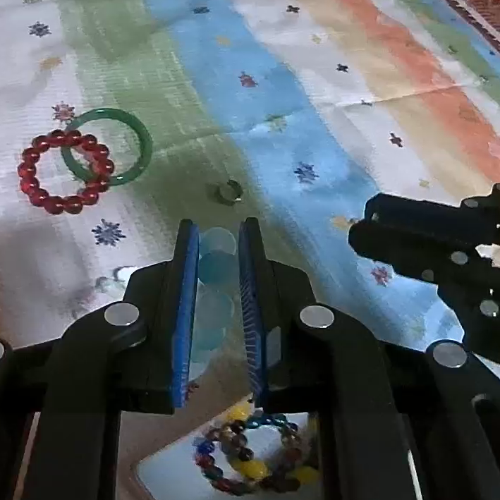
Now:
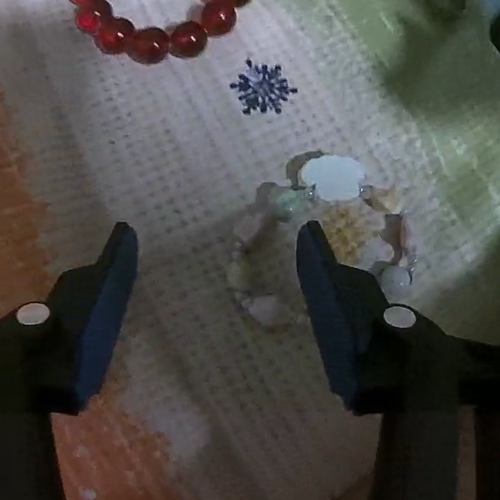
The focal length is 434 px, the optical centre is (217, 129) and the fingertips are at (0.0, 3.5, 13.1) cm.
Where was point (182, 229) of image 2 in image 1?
[58, 291]
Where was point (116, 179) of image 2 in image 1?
[31, 265]
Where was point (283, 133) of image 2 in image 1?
[114, 255]
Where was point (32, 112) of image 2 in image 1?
out of view
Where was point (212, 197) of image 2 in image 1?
[75, 279]
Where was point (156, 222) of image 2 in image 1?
[46, 286]
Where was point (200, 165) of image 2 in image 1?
[71, 264]
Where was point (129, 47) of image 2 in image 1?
[45, 204]
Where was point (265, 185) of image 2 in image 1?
[100, 277]
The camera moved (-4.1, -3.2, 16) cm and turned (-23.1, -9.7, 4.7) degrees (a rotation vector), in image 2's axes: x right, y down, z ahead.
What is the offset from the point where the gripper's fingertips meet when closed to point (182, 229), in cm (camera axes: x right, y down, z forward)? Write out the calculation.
In image 1: (58, 291)
Lens distortion: too large to triangulate
Depth ≈ 13.5 cm
Right of the camera = (x - centre x) × depth / focal length = (182 - 217) × 13.5 / 434 = -1.1 cm
Down from the camera = (y - centre y) × depth / focal length = (229 - 129) × 13.5 / 434 = 3.1 cm
Offset = (right, down, depth) - fingertips = (-1.1, 3.1, 13.5) - (0.0, 3.5, 13.1) = (-1.1, -0.4, 0.4) cm
Is that point where the fingertips would close? maybe
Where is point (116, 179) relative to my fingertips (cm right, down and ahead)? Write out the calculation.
In image 1: (31, 265)
Lens distortion: too large to triangulate
Depth ≈ 13.7 cm
Right of the camera = (x - centre x) × depth / focal length = (116 - 217) × 13.7 / 434 = -3.2 cm
Down from the camera = (y - centre y) × depth / focal length = (179 - 129) × 13.7 / 434 = 1.6 cm
Offset = (right, down, depth) - fingertips = (-3.2, 1.6, 13.7) - (0.0, 3.5, 13.1) = (-3.2, -1.9, 0.6) cm
Is that point where the fingertips would close? maybe
